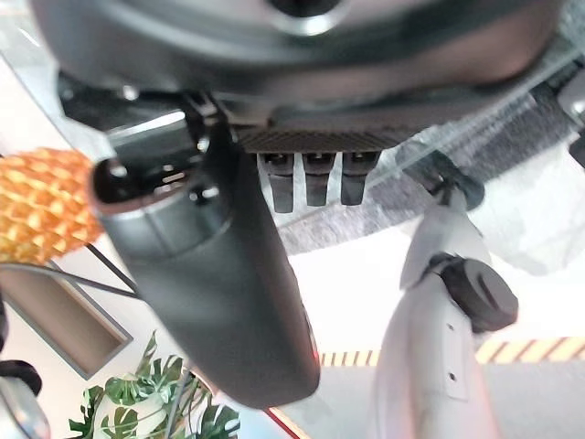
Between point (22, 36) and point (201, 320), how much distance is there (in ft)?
2.040

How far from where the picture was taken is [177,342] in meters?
0.074

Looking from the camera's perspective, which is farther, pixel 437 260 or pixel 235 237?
pixel 437 260

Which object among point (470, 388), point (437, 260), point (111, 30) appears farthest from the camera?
point (437, 260)

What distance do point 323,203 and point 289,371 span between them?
0.308 ft

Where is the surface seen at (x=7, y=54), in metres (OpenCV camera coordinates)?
(-0.493, -0.305, 0.468)

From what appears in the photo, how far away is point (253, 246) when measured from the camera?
0.221 ft

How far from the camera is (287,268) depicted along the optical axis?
8.3cm

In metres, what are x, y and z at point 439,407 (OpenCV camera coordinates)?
(0.105, 0.126, 0.194)

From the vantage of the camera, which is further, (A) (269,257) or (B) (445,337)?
(B) (445,337)

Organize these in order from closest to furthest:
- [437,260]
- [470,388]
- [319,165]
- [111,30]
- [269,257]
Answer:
1. [111,30]
2. [269,257]
3. [319,165]
4. [470,388]
5. [437,260]

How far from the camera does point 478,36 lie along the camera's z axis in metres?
0.042

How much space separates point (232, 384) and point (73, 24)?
9.3 cm

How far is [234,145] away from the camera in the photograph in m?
0.066

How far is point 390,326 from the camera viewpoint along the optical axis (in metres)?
0.264

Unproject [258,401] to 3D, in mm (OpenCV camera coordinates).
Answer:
(-11, 59, 95)

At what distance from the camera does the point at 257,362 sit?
0.268ft

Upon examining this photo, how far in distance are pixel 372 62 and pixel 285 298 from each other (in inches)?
2.39

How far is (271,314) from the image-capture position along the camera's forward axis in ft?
0.249

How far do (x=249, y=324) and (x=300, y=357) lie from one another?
2.9 cm

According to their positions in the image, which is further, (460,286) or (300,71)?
(460,286)

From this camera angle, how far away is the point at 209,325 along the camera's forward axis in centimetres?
6.9
